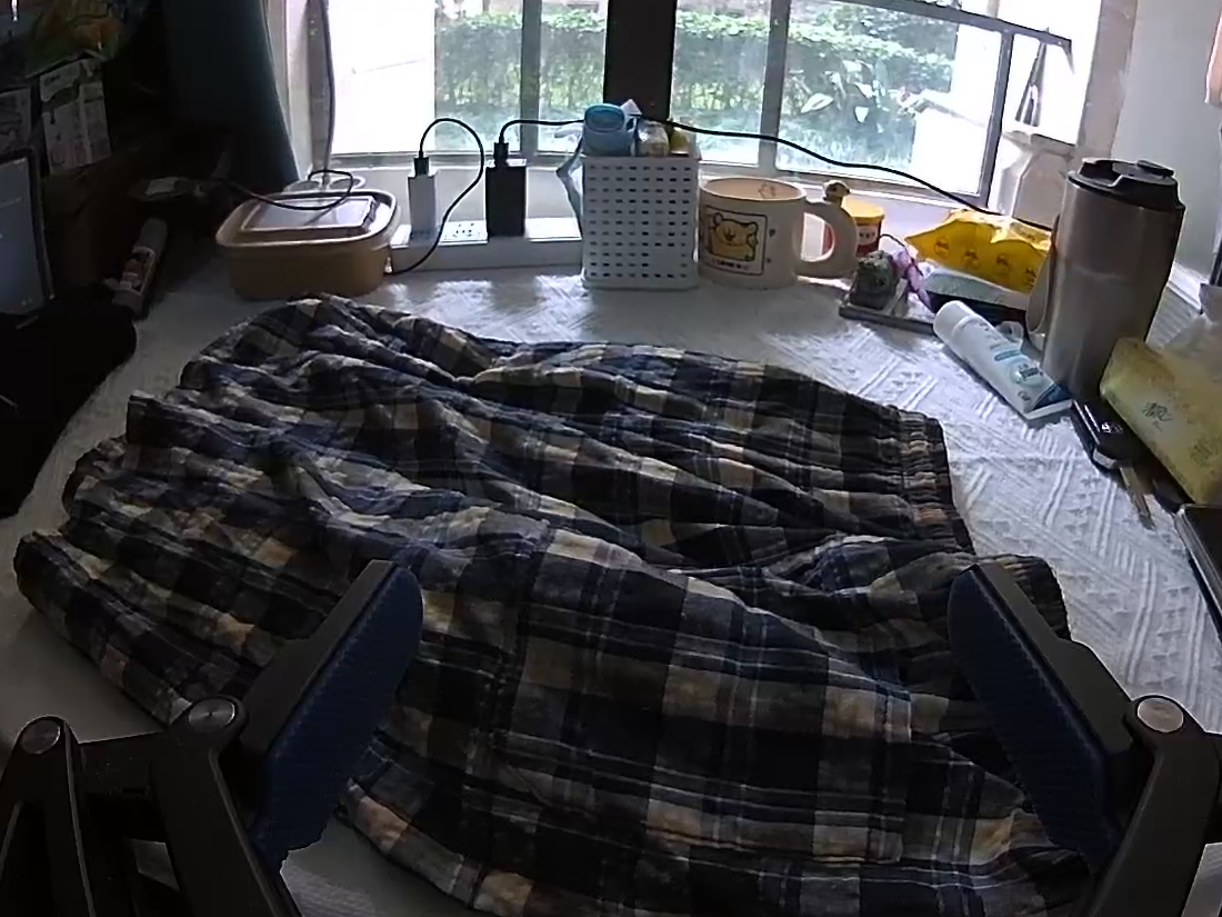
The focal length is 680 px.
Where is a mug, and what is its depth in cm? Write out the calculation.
Location: (750, 222)
Edge pixels: (699, 232), (855, 232)
Size in pixels = 855 - 699 = 156 px
Real size ≈ 13.6 cm
Distance = focal length · real size / size in pixels = 680 · 13.6 / 156 = 59.3 cm
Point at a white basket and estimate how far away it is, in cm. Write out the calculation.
Location: (639, 202)
Edge pixels: (639, 157), (639, 288)
Size in pixels = 288 - 157 = 131 px
Real size ≈ 10.9 cm
Distance = focal length · real size / size in pixels = 680 · 10.9 / 131 = 56.6 cm
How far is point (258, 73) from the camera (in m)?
0.512
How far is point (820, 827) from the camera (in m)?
0.159
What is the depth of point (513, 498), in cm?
29.3
